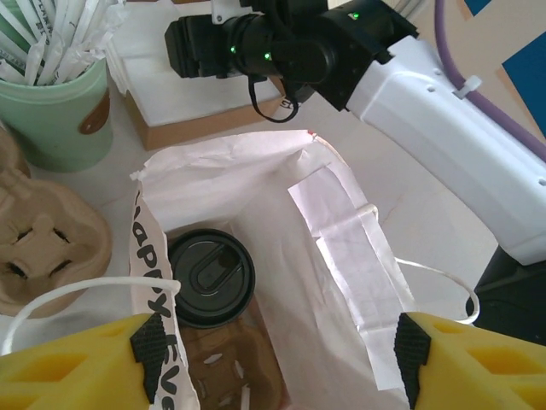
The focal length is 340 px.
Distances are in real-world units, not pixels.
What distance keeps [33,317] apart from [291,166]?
0.849 ft

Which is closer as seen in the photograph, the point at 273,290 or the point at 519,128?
the point at 519,128

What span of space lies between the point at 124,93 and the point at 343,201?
0.333 meters

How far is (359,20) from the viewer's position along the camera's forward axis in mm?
250

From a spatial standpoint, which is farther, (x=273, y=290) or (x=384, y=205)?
(x=384, y=205)

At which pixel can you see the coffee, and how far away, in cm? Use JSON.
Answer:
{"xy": [209, 275], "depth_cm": 29.7}

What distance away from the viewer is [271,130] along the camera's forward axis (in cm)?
52.8

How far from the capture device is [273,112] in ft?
1.707

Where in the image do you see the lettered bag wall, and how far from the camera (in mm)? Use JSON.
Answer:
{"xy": [147, 243], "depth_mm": 167}

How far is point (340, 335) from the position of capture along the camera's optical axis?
0.254 meters

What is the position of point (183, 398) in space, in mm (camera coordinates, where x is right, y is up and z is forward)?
(-40, -85, 147)

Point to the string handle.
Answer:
[84, 284]

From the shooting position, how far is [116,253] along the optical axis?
388 millimetres

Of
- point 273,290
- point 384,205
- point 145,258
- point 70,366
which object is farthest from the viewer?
point 384,205

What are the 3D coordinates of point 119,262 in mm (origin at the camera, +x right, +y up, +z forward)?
(-178, -67, 384)

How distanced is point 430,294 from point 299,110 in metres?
0.367

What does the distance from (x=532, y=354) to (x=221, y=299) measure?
0.828 feet

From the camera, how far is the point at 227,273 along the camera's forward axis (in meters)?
0.302

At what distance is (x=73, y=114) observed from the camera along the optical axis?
1.029 feet

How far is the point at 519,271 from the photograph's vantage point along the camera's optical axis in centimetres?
23.9
